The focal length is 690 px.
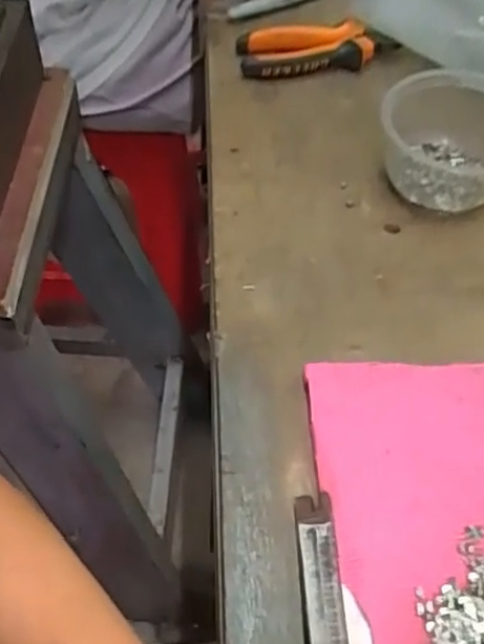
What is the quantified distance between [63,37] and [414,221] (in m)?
0.560

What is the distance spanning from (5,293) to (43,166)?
177 millimetres

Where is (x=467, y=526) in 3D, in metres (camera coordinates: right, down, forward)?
(0.130, 0.119, 0.397)

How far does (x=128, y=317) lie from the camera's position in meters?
1.011

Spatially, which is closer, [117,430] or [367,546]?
[367,546]

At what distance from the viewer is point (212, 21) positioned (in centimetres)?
70.0

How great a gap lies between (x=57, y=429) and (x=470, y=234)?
0.417 m

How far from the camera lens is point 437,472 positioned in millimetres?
420

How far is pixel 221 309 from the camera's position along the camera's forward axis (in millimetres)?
502

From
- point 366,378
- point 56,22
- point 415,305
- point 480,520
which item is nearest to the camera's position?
point 480,520

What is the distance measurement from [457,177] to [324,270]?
13.3cm

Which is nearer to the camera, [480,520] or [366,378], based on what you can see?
[480,520]

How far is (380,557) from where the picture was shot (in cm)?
38.3

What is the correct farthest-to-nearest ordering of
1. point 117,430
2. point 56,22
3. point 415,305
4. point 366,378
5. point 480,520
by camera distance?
point 117,430, point 56,22, point 415,305, point 366,378, point 480,520

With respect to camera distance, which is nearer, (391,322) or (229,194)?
(391,322)

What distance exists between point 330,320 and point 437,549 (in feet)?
0.578

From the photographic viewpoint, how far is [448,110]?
58.2 cm

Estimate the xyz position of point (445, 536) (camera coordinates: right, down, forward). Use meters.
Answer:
(0.117, 0.124, 0.393)

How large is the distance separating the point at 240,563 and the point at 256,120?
1.277ft

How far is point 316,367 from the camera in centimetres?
45.6

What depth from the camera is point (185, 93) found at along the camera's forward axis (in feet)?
3.078

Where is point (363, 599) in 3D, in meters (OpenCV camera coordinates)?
(0.067, 0.152, 0.368)

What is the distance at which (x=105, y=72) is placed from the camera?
3.012ft
